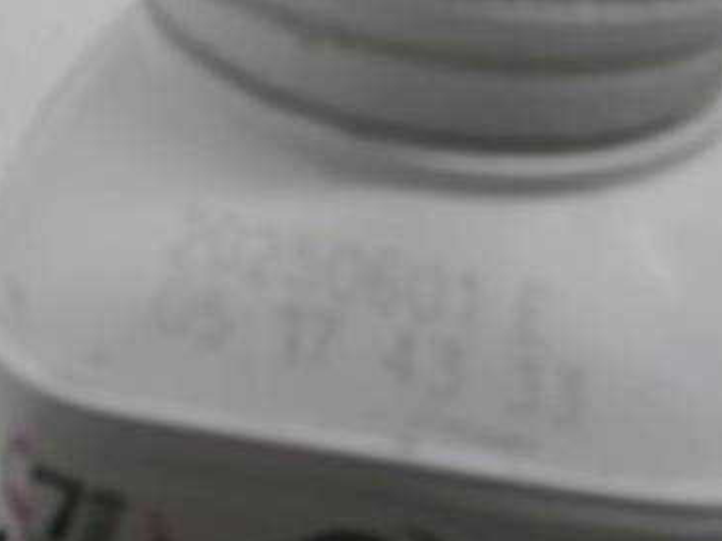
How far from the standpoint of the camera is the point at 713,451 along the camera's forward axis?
0.530 ft

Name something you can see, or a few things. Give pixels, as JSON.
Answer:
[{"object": "bottle", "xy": [408, 355]}]

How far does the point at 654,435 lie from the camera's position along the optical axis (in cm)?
16.2

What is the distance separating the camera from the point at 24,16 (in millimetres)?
254

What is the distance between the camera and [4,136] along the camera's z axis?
0.212 meters
